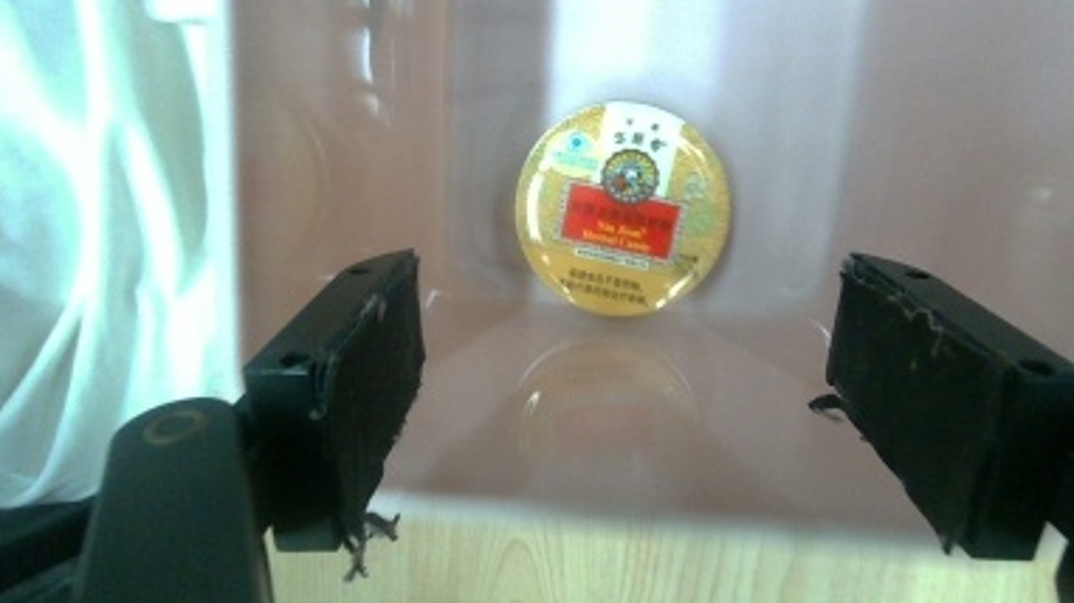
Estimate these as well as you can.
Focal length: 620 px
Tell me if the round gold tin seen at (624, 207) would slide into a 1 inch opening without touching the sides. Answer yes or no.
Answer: no
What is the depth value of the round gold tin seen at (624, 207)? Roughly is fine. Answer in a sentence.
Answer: The round gold tin seen at (624, 207) sits 20 centimetres from the camera.
